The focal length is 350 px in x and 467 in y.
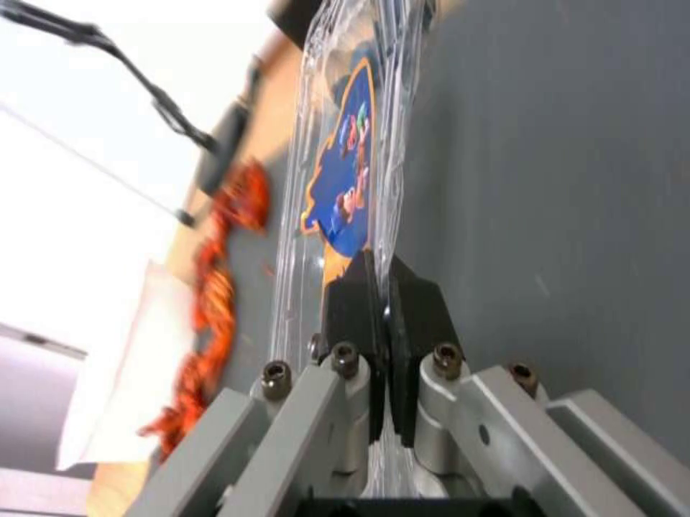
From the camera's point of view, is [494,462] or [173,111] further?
[173,111]

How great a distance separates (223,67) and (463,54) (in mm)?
582

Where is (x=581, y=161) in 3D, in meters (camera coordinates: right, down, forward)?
(0.118, -0.039, 0.174)

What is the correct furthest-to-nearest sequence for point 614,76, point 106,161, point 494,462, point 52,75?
point 106,161, point 52,75, point 614,76, point 494,462

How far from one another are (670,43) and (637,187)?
0.057 metres

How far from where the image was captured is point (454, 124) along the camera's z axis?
248mm

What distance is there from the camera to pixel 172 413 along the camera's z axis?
1.262 feet

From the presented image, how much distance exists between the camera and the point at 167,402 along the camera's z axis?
0.421 m

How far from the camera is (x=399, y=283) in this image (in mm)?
124

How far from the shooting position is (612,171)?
16.2cm

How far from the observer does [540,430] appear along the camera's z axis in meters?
0.067

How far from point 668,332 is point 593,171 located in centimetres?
6.5

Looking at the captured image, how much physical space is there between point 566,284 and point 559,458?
12.0cm

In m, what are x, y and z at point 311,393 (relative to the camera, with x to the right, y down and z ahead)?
(-0.008, 0.022, 0.080)

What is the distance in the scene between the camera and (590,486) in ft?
0.188

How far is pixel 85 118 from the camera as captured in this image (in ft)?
2.965

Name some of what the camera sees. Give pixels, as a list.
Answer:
- container (346,179)

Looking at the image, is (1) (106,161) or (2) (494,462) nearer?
(2) (494,462)
